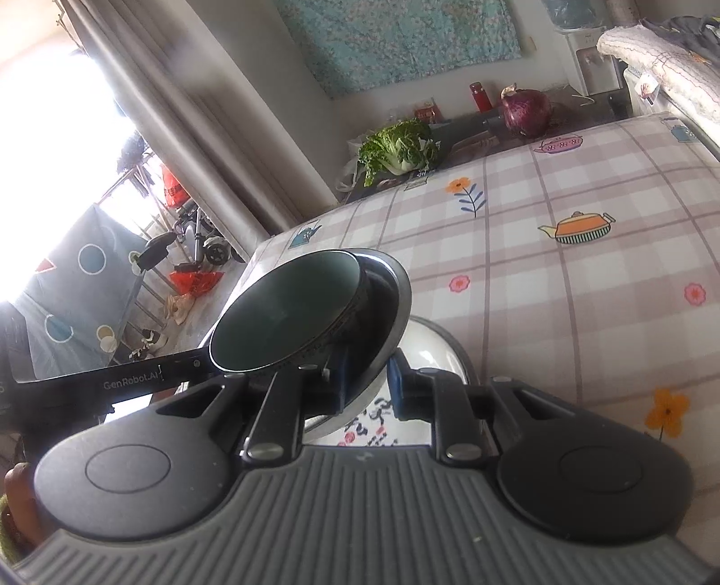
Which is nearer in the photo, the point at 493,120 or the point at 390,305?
the point at 390,305

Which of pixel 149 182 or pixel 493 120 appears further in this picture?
pixel 149 182

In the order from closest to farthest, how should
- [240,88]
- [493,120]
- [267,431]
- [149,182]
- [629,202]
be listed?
[267,431], [629,202], [493,120], [240,88], [149,182]

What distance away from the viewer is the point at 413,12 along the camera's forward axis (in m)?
1.456

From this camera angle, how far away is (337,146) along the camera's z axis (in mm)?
1964

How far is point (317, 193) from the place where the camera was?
187.3 cm

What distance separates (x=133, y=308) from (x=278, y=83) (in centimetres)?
183.2

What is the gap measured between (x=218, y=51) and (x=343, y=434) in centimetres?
178.8

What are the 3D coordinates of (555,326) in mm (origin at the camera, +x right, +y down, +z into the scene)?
(150, 42, 233)

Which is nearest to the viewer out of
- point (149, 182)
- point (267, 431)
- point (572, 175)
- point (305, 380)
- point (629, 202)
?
point (267, 431)

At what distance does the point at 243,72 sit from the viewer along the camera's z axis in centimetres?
139.9

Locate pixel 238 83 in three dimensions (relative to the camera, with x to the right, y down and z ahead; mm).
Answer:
(-647, -968, 1443)

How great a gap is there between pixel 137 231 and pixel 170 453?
2.728m

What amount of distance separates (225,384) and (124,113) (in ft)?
5.958

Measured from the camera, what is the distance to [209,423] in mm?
62

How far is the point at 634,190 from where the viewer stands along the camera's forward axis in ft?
0.863

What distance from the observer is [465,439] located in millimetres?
60

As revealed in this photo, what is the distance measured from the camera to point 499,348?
25.0 centimetres

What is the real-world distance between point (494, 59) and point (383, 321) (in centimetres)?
199.7

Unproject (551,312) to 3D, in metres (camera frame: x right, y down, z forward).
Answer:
(0.151, 0.032, 0.243)

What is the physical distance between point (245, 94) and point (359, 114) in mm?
813

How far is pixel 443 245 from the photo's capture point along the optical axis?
1.235 ft
